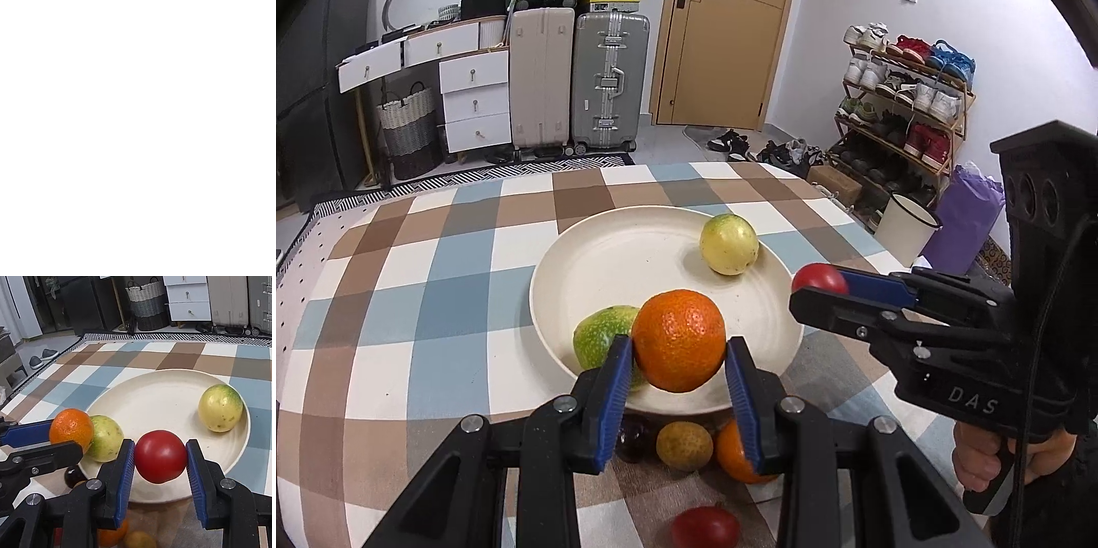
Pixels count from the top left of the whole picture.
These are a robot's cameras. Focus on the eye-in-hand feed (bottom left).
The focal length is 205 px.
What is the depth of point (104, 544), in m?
0.139
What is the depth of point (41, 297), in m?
2.325
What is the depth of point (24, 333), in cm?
284.0
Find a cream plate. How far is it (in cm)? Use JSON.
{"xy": [170, 399], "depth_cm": 30.2}
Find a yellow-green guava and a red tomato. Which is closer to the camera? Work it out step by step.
Yellow-green guava: at (221, 408), depth ≈ 20.8 cm
Red tomato: at (161, 460), depth ≈ 11.3 cm
Comparison: 11.3 < 20.8
Closer: red tomato
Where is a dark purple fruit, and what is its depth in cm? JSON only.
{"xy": [74, 476], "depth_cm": 19.9}
